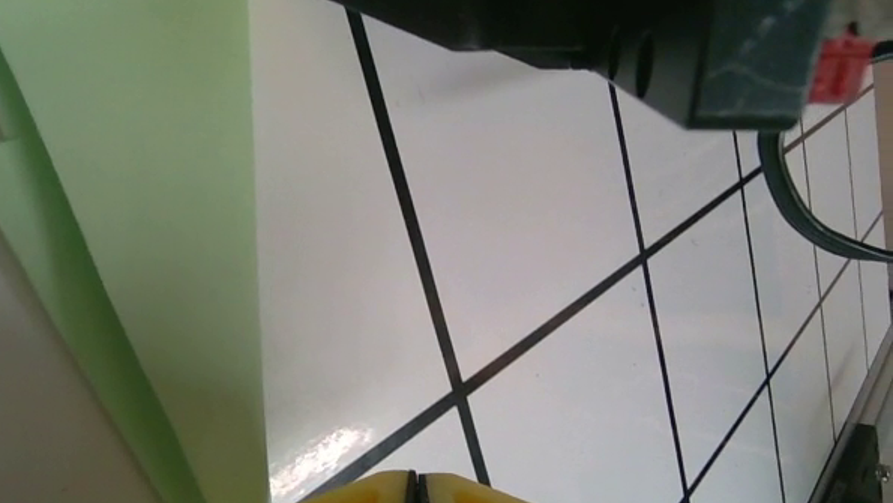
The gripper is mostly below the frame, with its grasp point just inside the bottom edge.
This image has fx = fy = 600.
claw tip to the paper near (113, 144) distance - 2.9 inches.
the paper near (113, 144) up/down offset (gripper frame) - Up by 2.0 inches.
